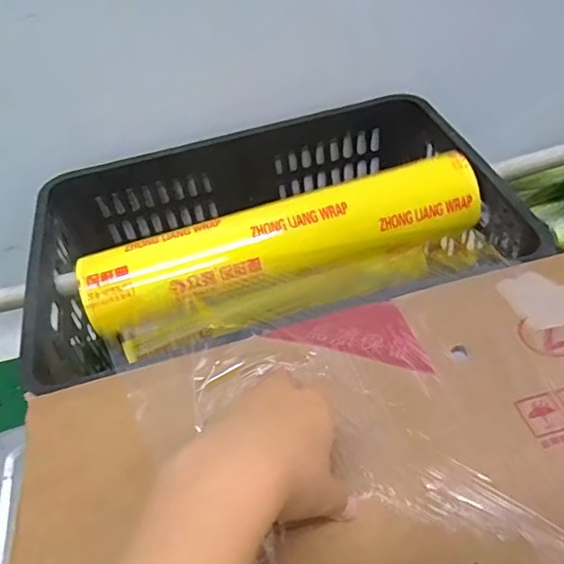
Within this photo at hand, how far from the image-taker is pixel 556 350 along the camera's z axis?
16.24 inches

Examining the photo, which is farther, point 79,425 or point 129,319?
point 129,319

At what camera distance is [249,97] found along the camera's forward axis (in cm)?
89.9

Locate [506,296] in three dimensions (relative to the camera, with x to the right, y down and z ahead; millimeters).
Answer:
(182, 12, 454)

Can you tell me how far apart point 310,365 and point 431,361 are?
0.090 meters

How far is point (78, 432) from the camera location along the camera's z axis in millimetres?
404

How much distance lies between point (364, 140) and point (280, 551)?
56.8 centimetres

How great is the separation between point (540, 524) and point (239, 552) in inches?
8.33

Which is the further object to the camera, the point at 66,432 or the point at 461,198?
the point at 461,198

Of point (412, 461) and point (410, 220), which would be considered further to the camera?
point (410, 220)

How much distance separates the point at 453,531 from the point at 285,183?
54.2 cm

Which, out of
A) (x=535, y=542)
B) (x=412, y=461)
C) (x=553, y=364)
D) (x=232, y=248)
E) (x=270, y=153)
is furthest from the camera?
(x=270, y=153)

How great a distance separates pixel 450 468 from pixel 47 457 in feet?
0.902

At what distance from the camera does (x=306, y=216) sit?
1.912 ft

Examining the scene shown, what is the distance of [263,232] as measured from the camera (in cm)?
58.3

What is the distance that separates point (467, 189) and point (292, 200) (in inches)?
7.45

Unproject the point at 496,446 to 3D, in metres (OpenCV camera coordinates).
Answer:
(0.139, 0.107, 0.362)

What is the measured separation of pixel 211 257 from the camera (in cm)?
57.5

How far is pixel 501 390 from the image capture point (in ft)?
1.283

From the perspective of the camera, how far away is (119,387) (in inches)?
16.74

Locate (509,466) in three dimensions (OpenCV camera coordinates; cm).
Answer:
(14.3, 11.6, 35.3)

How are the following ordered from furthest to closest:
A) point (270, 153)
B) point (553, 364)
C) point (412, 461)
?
point (270, 153) > point (553, 364) > point (412, 461)

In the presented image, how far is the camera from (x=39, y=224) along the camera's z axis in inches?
25.38
